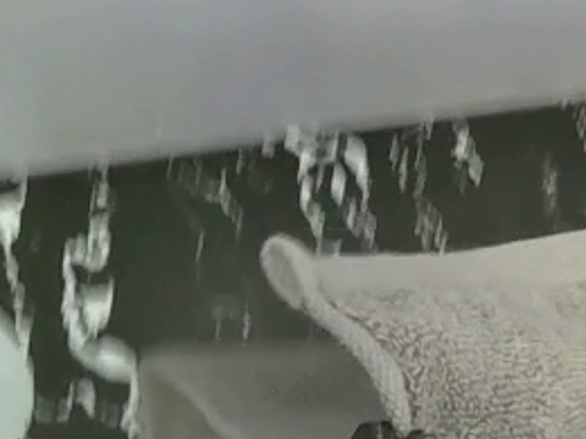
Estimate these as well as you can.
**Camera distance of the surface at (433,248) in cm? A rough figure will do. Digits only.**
46

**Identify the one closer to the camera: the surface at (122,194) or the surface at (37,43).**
surface at (37,43)

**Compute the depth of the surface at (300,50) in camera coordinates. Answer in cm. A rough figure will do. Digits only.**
43

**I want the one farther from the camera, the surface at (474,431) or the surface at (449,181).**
surface at (449,181)

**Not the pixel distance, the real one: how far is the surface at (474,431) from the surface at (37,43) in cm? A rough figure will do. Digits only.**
29

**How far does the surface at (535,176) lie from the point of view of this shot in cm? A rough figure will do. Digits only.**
49

